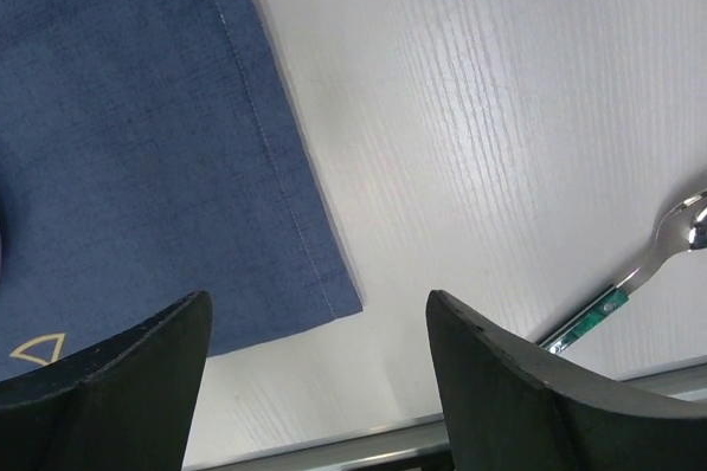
Where is the spoon located at <631, 277> left-right relative to the gripper fingers, and how far? Tell me briefly.
Maybe 19.6 cm to the right.
How far should I advance the hand so its fingertips are level with the spoon located at <631, 277>? Tell me briefly.
The spoon located at <631, 277> is 8.5 cm ahead.
